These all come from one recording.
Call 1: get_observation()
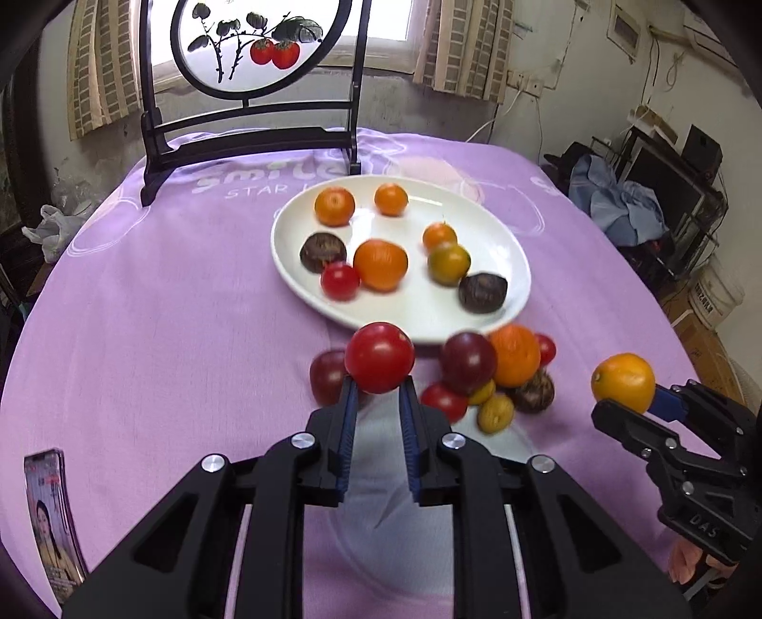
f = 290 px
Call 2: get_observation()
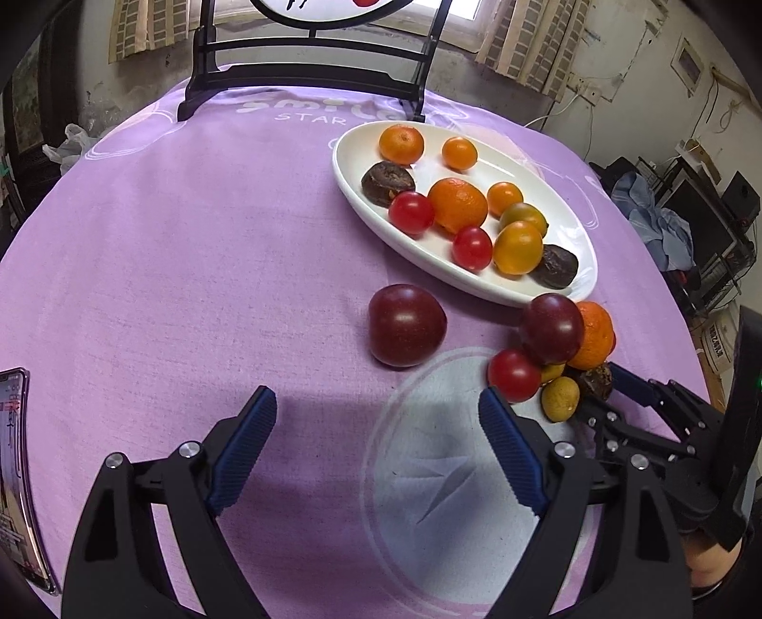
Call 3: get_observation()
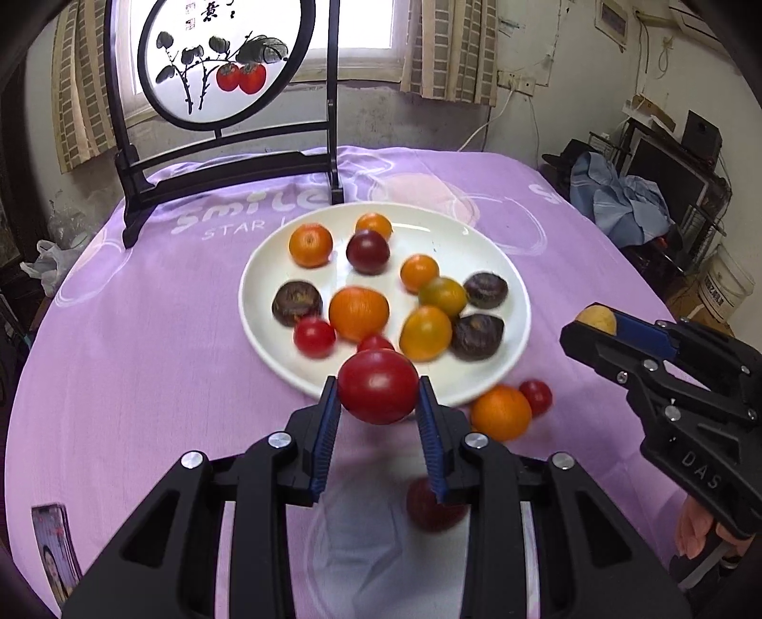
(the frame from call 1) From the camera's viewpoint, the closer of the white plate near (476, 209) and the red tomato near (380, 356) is the red tomato.
